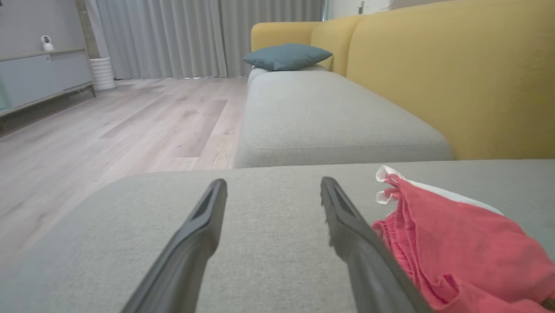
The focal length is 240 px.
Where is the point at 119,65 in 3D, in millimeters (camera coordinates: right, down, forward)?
(-2309, -1334, 3425)

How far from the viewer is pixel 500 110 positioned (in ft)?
1.751

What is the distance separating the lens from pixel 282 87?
1039 millimetres

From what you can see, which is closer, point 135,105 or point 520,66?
point 520,66

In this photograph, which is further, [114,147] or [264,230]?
[114,147]

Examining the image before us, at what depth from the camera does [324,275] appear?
216 mm

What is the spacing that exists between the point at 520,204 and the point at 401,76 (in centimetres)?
72.7

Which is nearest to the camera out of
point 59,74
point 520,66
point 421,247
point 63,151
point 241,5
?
point 421,247

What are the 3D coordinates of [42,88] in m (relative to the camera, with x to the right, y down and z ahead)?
(-1.946, -0.566, 1.870)

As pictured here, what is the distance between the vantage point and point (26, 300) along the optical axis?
20.2cm

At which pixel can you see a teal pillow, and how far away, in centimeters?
(286, 57), 157.5 centimeters

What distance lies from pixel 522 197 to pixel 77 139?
6.586ft

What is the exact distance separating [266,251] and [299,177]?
0.161m

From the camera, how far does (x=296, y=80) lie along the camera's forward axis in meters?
1.188

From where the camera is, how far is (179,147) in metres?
1.370

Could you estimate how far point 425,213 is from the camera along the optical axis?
0.632 feet

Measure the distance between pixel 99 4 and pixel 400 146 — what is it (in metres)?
4.166

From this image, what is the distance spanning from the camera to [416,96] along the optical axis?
31.84 inches
